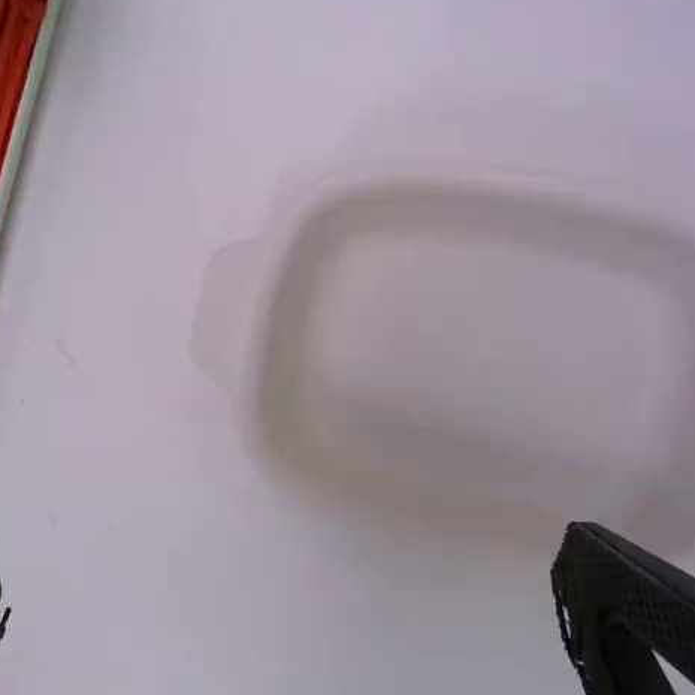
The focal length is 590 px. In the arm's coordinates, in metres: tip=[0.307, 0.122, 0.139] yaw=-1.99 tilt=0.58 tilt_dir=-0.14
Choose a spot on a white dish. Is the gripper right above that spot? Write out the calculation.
White dish: pixel (499, 356)
Going straight down, the gripper lands at: (351, 461)
Gap right in the image: about 0.066 m
Gap up in the image: about 0.045 m
Image right, in the arm's axes = (cos(yaw), sin(yaw)) = (cos(-1.99), sin(-1.99)) = (-0.407, -0.913)
Image up, in the arm's axes = (-sin(yaw), cos(yaw)) = (0.913, -0.407)
Move = gap right * image right + gap up * image up = 0.066 * (-0.407, -0.913) + 0.045 * (0.913, -0.407) = (0.014, -0.079) m
Target = tip + move = (0.307, 0.122) + (0.014, -0.079) = (0.321, 0.043) m
Length of the move = sqrt(0.014^2 + (-0.079)^2) = 0.080 m
Lined up (within 0.02 m)? 0.080 >= 0.02, so no
